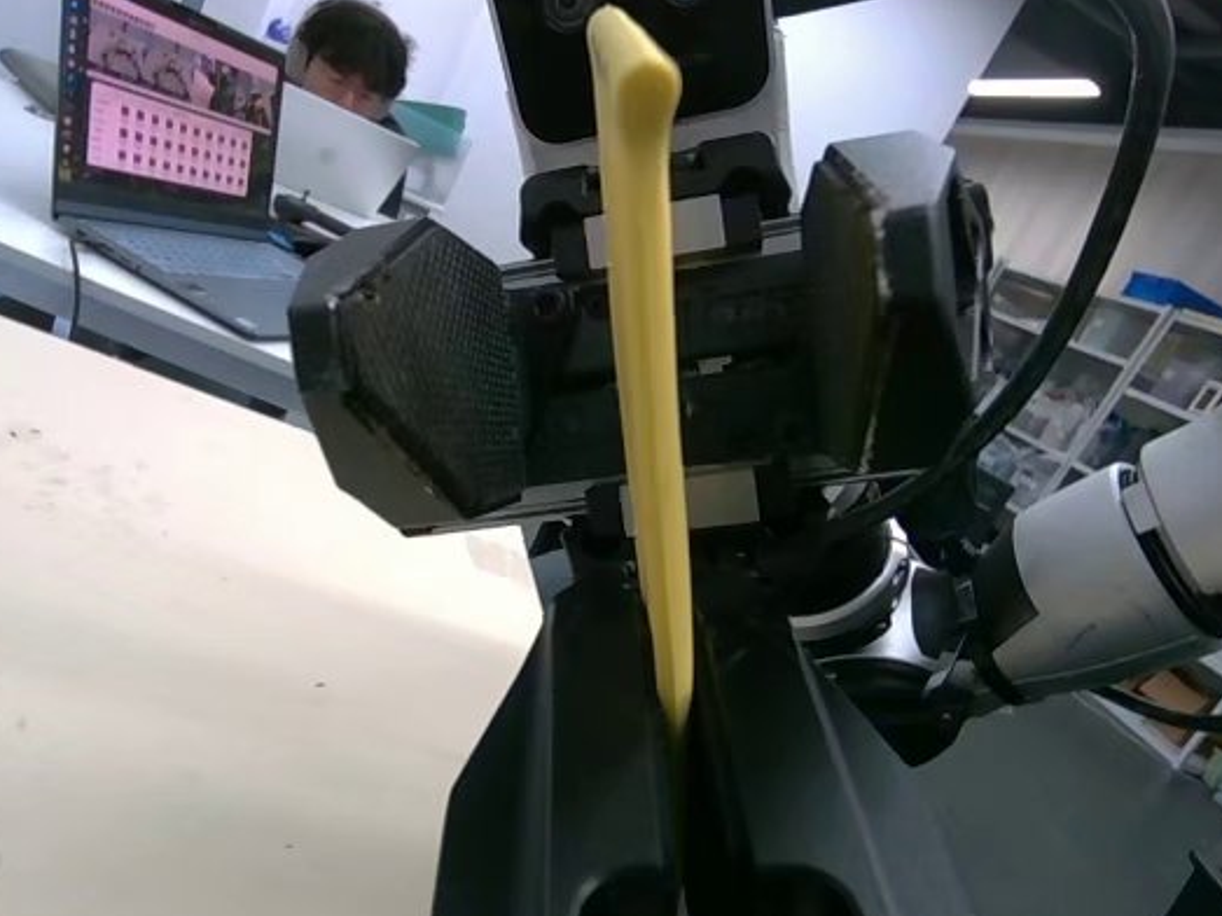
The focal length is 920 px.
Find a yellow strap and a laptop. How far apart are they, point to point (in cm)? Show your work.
Yellow strap: pixel (636, 80), depth ≈ 5.8 cm
Laptop: pixel (169, 94), depth ≈ 93.1 cm
Offset across the image ≈ 56.3 cm
Depth offset = 93.1 - 5.8 = 87.3 cm
Total distance = √(offset across the image² + depth offset²) = √(56.3² + 87.3²) = 103.9 cm
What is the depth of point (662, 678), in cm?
7.0
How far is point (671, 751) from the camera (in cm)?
6.9
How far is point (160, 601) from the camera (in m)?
0.378
